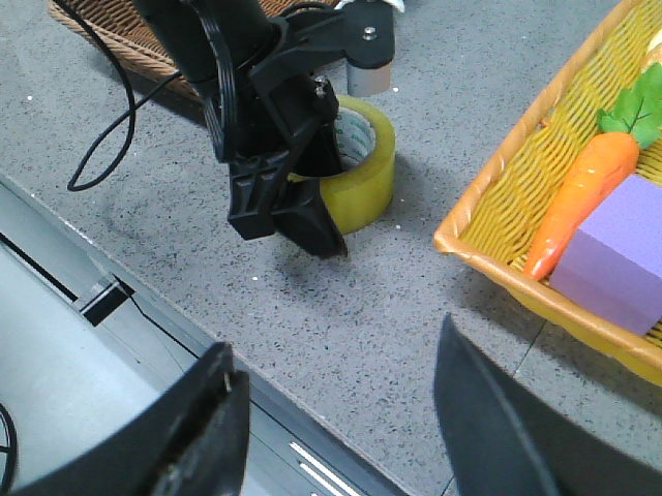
The toy carrot at (579, 197) — depth? A rough figure will do. Answer in a sentence.
Answer: Its depth is about 341 millimeters.
How far must the fingertips go to be at the tape at (367, 181)? A rough figure will do. Answer in a sentence.
Answer: I'd put it at 246 millimeters.
To center the gripper on the toy carrot at (579, 197), go left or right? Answer in a sentence.
Answer: Pretty sure it's right.
